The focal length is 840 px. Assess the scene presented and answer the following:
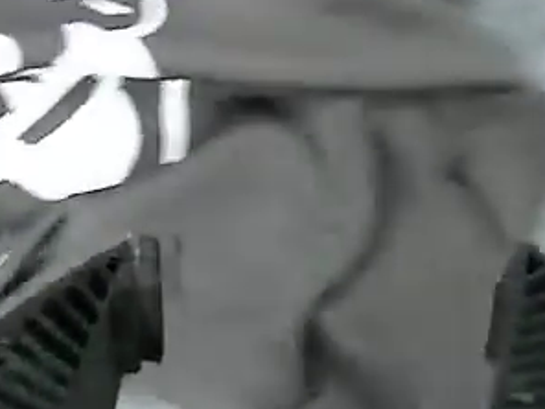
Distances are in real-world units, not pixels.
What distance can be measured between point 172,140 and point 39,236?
0.049m

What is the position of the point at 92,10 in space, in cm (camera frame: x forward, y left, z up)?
(23.7, 5.2, 5.6)

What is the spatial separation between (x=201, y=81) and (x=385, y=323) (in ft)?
0.316

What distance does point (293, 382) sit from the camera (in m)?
0.269

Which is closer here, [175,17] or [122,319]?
[122,319]

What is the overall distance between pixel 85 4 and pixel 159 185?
0.058m

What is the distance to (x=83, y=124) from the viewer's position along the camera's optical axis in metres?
0.242

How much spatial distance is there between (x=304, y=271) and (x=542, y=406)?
0.167 meters

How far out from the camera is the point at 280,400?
0.883 feet

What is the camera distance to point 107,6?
238mm

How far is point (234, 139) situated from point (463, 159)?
76 millimetres

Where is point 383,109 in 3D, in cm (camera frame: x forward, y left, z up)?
(26.6, -3.5, 3.0)

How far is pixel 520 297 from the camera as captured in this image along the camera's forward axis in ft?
0.378

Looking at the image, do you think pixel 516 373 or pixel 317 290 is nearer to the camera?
pixel 516 373

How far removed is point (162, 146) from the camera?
0.812 feet

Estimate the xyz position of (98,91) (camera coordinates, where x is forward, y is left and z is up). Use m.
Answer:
(0.241, 0.051, 0.033)

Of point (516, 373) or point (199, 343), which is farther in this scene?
point (199, 343)

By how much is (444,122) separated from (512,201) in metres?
0.033

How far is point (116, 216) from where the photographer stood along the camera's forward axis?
0.817 ft

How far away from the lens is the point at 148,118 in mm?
245

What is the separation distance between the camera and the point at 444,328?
0.911ft
